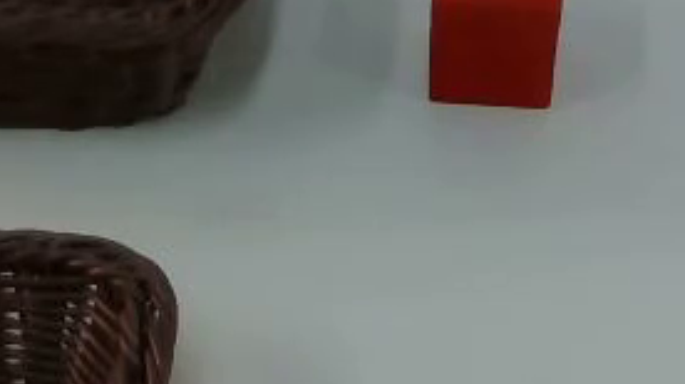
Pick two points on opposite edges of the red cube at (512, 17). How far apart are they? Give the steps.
Actual size ≈ 4.7 cm
Opposite edges: (434, 12), (560, 21)
Apparent size = √((560 - 434)² + (21 - 12)²) = 126 px
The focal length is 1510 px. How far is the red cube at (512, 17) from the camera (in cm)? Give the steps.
Depth = focal length · actual size / apparent size = 1510 · 4.7 / 126 = 56.3 cm
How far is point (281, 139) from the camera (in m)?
0.589
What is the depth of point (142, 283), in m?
0.445
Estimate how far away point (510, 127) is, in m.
0.591
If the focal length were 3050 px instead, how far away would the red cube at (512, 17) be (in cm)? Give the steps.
Depth = focal length · actual size / apparent size = 3050 · 4.7 / 126 = 113.8 cm
